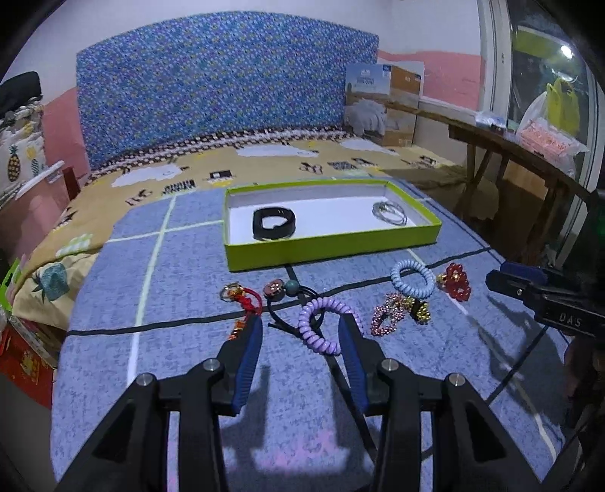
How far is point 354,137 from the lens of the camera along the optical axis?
124.5 centimetres

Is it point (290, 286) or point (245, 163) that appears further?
point (245, 163)

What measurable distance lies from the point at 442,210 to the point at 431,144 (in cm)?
113.5

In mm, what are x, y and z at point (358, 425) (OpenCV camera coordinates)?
(38, 106, 119)

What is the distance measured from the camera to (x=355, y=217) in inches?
12.92

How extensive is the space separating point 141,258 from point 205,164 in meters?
0.656

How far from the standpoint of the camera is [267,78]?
104.1 centimetres

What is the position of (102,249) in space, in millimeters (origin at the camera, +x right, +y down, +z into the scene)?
(-285, -15, 247)

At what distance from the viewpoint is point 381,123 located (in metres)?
1.096

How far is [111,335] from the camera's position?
6.03 inches

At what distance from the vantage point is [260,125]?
1.220 metres

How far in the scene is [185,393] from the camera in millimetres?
59

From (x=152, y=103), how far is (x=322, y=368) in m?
1.425

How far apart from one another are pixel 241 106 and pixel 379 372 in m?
1.428

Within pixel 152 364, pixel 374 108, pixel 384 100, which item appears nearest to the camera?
pixel 152 364

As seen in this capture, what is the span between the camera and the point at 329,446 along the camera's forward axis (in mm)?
108

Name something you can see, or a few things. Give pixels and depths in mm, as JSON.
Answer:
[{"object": "red charm", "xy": [243, 298], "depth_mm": 197}, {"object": "cardboard box", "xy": [378, 101], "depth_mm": 1031}, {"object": "blue patterned headboard", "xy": [227, 98], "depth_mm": 1038}, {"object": "pale blue coil", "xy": [413, 277], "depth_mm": 233}, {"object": "purple coil", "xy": [321, 323], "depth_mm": 187}, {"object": "green box", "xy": [333, 242], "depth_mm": 239}]

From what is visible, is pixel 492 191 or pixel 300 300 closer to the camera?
pixel 300 300
